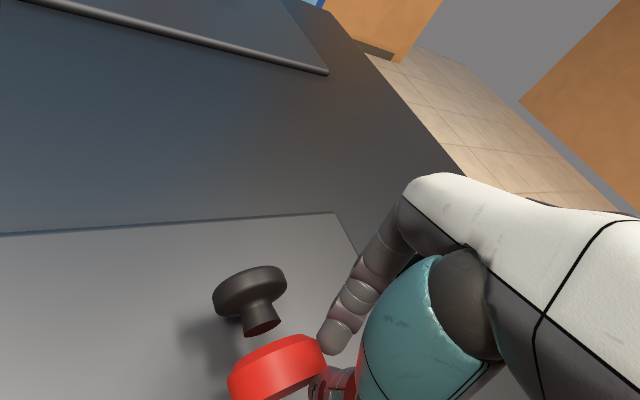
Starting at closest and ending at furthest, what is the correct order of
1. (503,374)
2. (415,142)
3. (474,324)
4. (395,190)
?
1. (474,324)
2. (503,374)
3. (395,190)
4. (415,142)

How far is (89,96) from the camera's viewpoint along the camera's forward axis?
1.101ft

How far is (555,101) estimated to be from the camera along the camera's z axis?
6.29m

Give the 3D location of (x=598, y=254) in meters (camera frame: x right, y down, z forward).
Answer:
(0.055, 0.011, 0.066)

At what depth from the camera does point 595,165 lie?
19.176ft

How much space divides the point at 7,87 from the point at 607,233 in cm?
42.1

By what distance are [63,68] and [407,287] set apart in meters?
0.41

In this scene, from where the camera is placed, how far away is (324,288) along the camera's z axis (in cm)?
29.6

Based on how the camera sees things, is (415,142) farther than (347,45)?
No

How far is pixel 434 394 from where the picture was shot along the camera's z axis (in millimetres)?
94

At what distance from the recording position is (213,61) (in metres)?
0.49

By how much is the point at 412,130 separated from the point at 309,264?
1.540 feet

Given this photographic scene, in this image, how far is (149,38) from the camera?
45.1cm

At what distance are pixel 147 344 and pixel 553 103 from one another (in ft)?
25.69

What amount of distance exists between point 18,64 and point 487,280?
0.43 meters

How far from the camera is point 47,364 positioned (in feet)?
0.58

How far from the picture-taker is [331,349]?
0.641 ft

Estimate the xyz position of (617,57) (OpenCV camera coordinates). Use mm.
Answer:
(4956, -2374, 5573)

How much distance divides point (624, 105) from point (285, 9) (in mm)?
7081

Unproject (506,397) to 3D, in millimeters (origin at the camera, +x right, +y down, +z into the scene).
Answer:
(188, 200, 338)

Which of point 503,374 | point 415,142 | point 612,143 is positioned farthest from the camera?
point 612,143

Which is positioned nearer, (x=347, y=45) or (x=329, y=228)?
(x=329, y=228)

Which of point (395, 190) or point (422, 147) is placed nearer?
point (395, 190)
